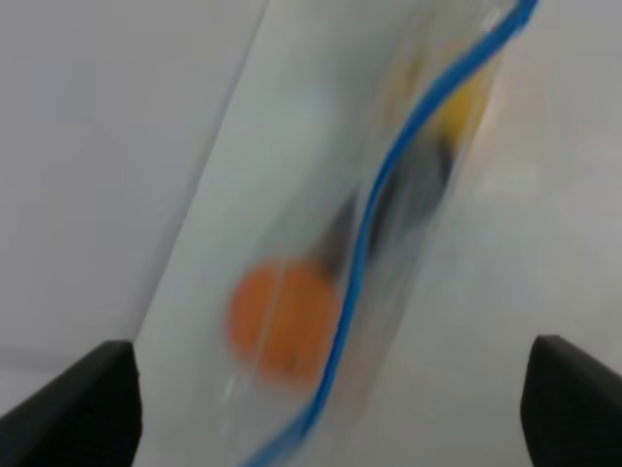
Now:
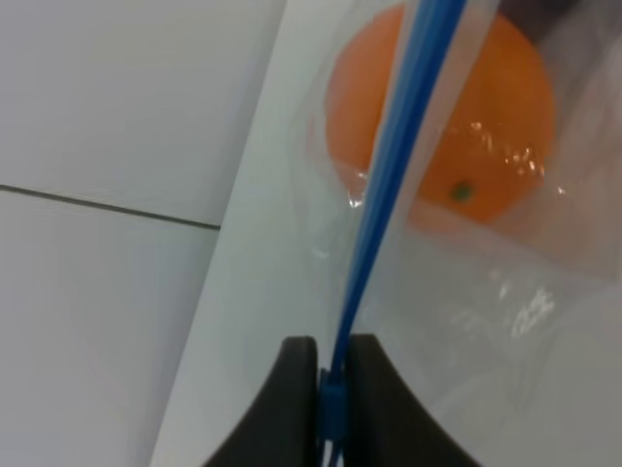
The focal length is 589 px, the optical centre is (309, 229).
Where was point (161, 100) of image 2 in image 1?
[113, 210]
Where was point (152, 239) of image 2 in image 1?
[89, 319]
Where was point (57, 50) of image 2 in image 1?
[37, 167]
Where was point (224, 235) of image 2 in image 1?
[154, 319]
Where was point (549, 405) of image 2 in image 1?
[404, 447]
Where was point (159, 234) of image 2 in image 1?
[96, 315]
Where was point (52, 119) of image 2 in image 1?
[24, 220]
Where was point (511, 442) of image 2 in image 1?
out of view
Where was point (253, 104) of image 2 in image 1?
[183, 216]
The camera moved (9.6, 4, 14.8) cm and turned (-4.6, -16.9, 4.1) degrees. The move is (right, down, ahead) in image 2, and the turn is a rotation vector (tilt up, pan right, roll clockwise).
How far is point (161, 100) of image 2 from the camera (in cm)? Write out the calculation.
Same point in image 1: (113, 210)
Lens distortion: small
Without the rotation = (113, 210) rotated by (4.6, 16.9, -4.1) degrees = (291, 172)
Disparity in x = 291 − 161 = 130 px
Pixels from centre = 291 − 309 = -18 px
Depth = (focal length × move right − pixels from centre × move ahead) ÷ disparity = (589 × 9.6 − (-18) × 14.8) ÷ 130 = (5654.4 − (-266.4)) ÷ 130 = 5920.8 ÷ 130 = 45.5 cm
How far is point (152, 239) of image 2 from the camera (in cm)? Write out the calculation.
Same point in image 1: (89, 319)
Lens distortion: small
Without the rotation = (89, 319) rotated by (4.6, 16.9, -4.1) degrees = (278, 275)
Disparity in x = 278 − 152 = 126 px
Pixels from centre = 278 − 309 = -31 px
Depth = (focal length × move right − pixels from centre × move ahead) ÷ disparity = (589 × 9.6 − (-31) × 14.8) ÷ 126 = (5654.4 − (-458.8)) ÷ 126 = 6113.2 ÷ 126 = 48.5 cm
